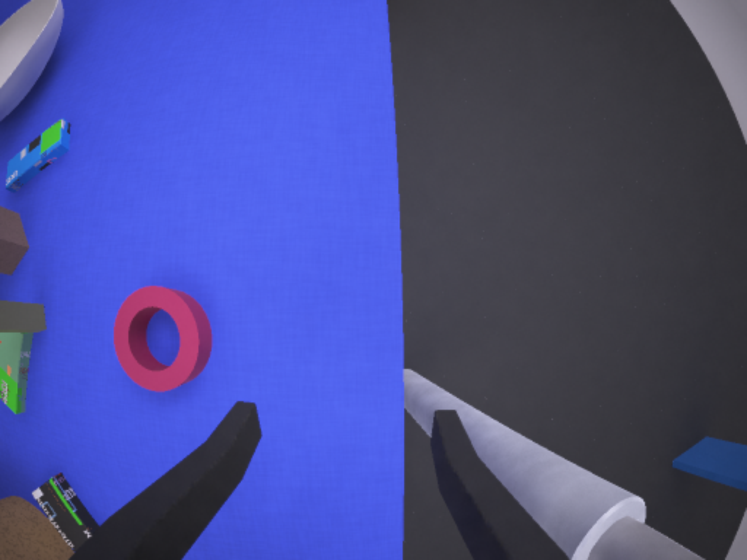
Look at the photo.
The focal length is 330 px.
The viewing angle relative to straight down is 10 degrees.
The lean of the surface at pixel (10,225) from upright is 0 degrees.
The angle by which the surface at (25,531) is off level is 87 degrees.
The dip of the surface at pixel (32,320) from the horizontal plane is 90 degrees.
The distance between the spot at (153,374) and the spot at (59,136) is 19 centimeters.
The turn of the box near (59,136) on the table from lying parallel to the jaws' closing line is 23 degrees.
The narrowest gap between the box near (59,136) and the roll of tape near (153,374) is 14 centimeters.
